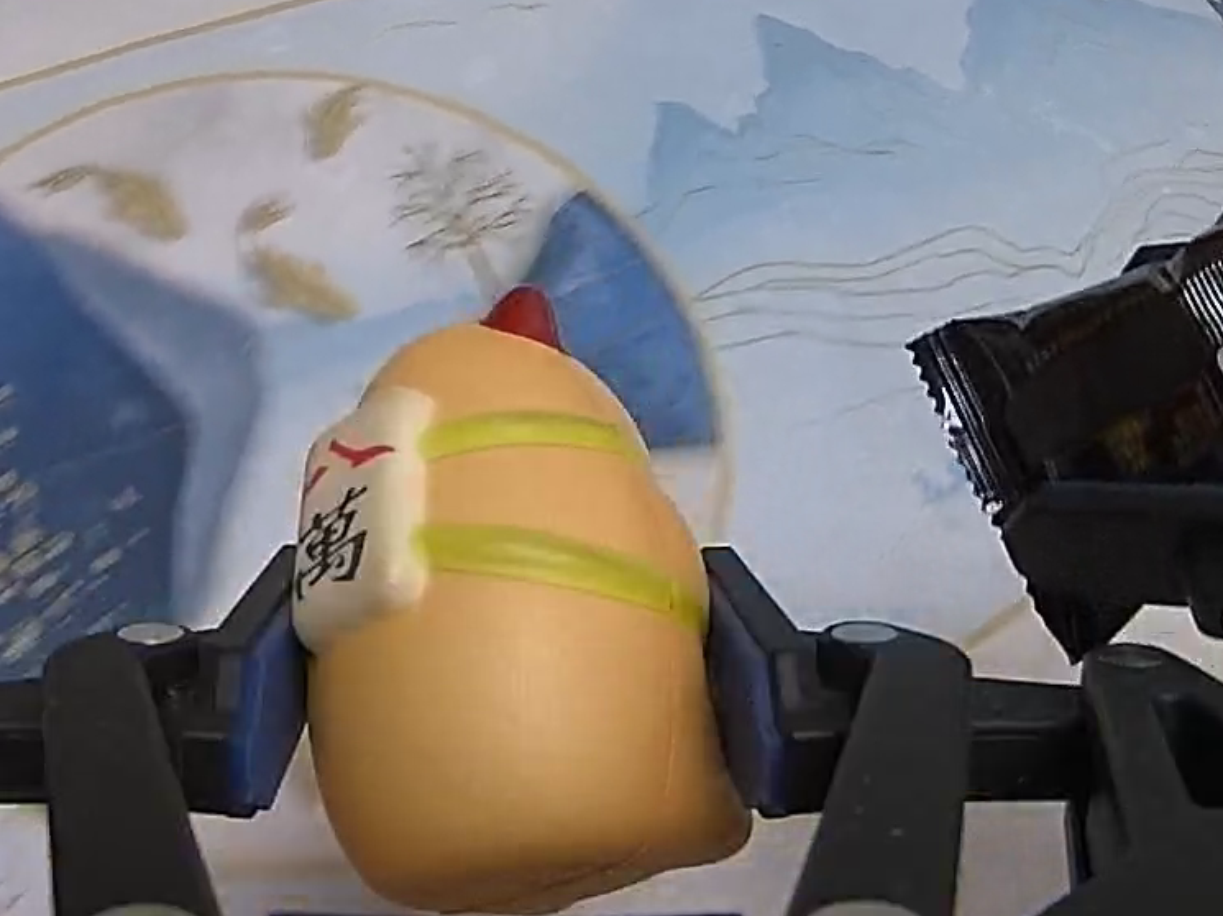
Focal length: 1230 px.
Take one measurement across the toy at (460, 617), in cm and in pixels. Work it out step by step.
Physical size ≈ 4.3 cm
Opposite edges: (308, 646), (705, 571)
Apparent size = √((705 − 308)² + (646 − 571)²) = 404 px
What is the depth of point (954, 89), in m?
0.440
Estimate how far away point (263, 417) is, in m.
0.322
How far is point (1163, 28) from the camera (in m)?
0.491
